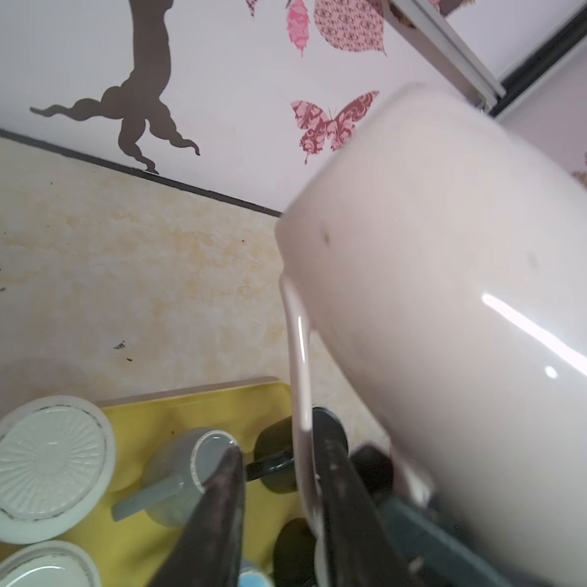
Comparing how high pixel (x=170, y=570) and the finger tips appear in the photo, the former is lower.
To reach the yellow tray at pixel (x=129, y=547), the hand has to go left.
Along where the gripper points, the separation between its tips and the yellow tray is 111 millimeters.
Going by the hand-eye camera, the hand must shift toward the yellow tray down.
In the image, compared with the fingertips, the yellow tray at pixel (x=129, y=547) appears lower.
